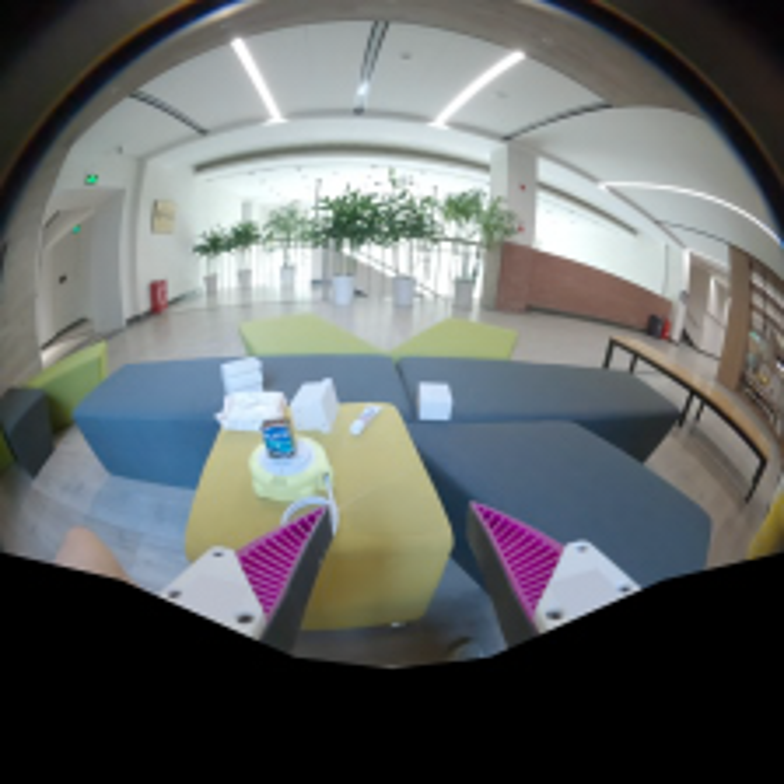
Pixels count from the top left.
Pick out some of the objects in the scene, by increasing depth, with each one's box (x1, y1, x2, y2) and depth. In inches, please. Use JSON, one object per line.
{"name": "pale yellow round stand", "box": [248, 438, 332, 500], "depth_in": 17.9}
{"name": "dark blue ottoman", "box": [410, 424, 710, 588], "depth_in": 22.2}
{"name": "white box", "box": [290, 378, 340, 434], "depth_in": 23.6}
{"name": "white remote control", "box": [350, 406, 382, 434], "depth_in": 26.2}
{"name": "dark blue ottoman", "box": [74, 354, 413, 486], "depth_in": 28.1}
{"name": "white box", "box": [416, 382, 452, 420], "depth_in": 30.7}
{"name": "dark blue ottoman", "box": [399, 357, 679, 462], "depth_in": 35.5}
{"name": "green ottoman", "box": [238, 315, 382, 357], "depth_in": 56.3}
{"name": "green ottoman", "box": [388, 318, 518, 360], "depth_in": 60.2}
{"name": "potted plant", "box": [315, 189, 382, 304], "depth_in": 141.1}
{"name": "potted plant", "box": [378, 172, 438, 308], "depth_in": 147.4}
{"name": "red fire extinguisher box", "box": [150, 280, 168, 312], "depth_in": 149.5}
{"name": "potted plant", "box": [441, 189, 518, 308], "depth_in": 155.7}
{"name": "potted plant", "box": [192, 228, 231, 294], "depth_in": 192.8}
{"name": "potted plant", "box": [228, 220, 262, 287], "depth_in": 198.6}
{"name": "potted plant", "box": [262, 203, 308, 287], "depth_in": 204.6}

